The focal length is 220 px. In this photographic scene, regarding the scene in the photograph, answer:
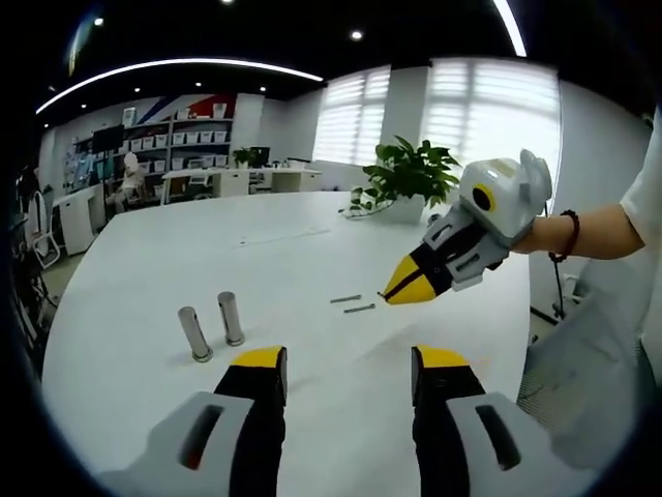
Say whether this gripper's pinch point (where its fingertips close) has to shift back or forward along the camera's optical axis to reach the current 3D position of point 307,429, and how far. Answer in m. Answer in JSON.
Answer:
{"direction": "forward", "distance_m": 0.029}

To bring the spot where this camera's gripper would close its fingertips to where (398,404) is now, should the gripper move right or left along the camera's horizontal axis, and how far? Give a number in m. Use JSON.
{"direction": "right", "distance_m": 0.051}

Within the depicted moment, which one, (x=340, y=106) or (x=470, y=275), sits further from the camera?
(x=340, y=106)

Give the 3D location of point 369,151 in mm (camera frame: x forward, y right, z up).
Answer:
(3164, 388, 1579)

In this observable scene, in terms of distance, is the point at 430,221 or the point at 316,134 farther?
the point at 316,134

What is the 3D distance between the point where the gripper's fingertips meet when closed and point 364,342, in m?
0.157

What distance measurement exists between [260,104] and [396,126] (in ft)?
12.576

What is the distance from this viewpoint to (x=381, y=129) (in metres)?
2.817

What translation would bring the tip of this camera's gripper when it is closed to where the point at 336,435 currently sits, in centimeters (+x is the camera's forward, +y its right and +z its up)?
(2.7, -1.1, -10.2)

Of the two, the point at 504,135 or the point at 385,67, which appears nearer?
the point at 504,135

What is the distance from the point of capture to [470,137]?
1.960 meters

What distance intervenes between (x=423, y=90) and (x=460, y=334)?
3064mm

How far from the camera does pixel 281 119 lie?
15.981 ft

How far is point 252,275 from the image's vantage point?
1.181ft

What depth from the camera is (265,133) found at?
4.734m

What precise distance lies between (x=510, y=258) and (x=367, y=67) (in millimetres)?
3858

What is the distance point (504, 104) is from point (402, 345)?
2750mm

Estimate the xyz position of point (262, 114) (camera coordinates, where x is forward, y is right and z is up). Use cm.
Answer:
(448.9, -211.7, 352.4)

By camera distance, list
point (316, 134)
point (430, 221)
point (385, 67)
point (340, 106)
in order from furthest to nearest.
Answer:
1. point (316, 134)
2. point (340, 106)
3. point (385, 67)
4. point (430, 221)

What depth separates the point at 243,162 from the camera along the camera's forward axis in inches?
115.58

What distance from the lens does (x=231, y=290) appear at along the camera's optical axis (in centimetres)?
31.2

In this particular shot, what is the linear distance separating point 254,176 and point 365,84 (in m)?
2.777

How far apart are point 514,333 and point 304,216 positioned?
2.273 feet

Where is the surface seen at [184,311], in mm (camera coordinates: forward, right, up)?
(164, -156, -57)

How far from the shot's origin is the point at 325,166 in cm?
392.4

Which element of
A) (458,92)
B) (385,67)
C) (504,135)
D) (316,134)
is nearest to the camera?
(504,135)

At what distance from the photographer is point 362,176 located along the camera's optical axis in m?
3.315
